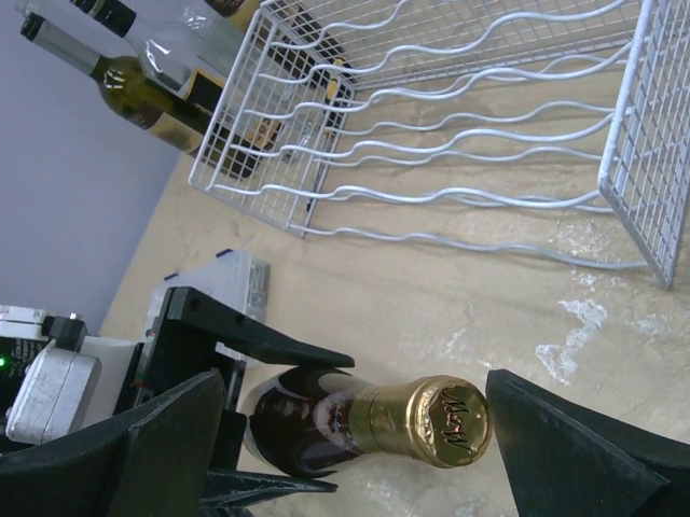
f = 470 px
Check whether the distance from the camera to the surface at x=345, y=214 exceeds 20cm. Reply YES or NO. YES.
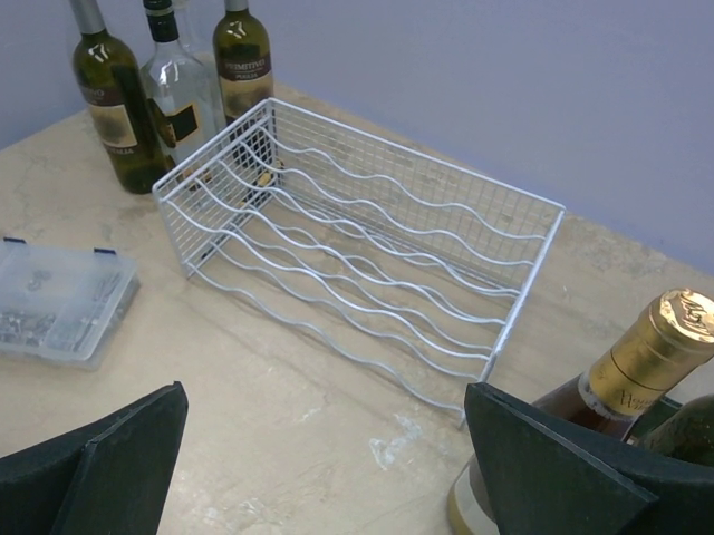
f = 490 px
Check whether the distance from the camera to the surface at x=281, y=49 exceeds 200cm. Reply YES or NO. NO.
